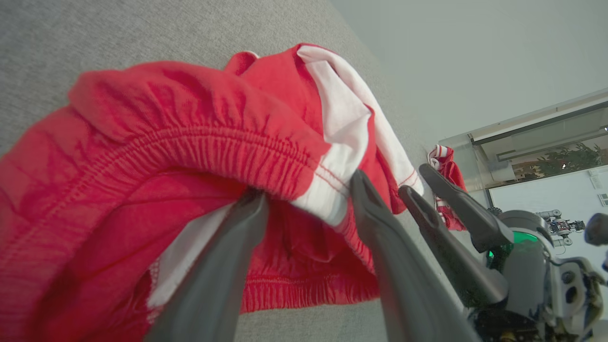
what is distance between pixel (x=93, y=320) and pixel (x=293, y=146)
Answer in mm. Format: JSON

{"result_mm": 100}

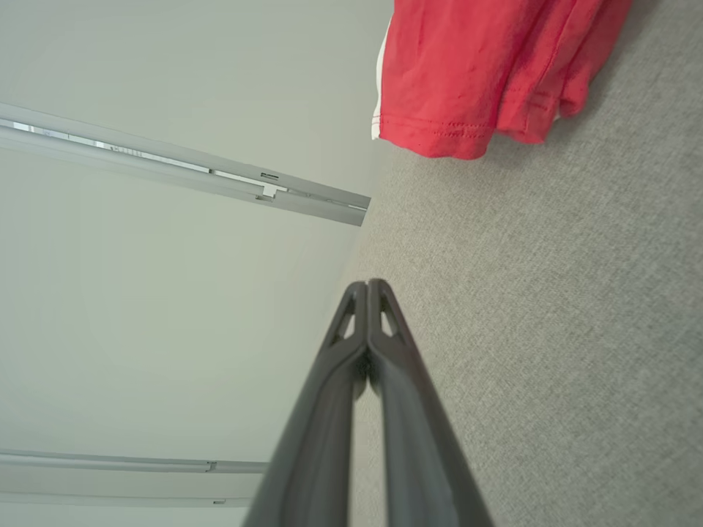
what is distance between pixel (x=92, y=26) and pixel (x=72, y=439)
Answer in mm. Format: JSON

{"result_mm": 1089}

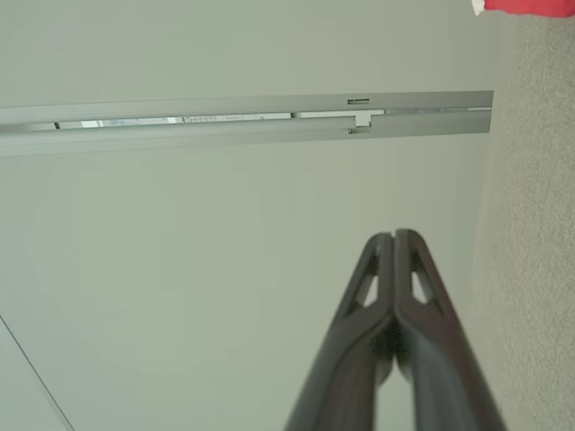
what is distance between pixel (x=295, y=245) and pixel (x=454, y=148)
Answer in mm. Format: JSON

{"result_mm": 349}

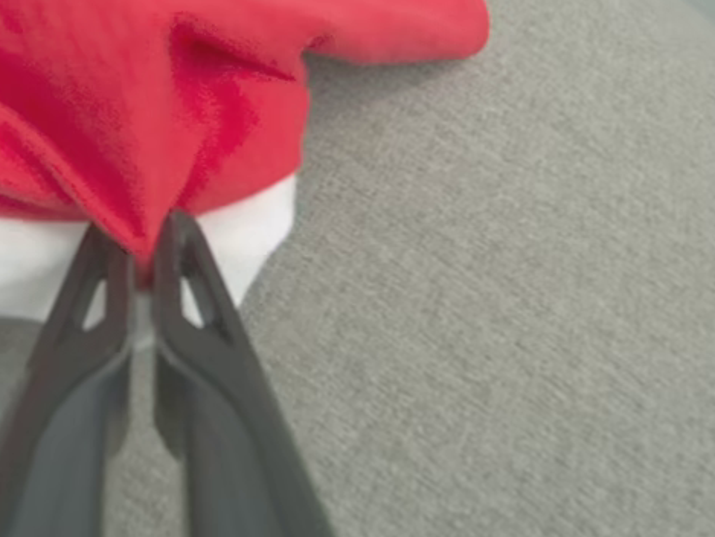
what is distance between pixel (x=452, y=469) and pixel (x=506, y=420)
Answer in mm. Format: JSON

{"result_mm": 19}

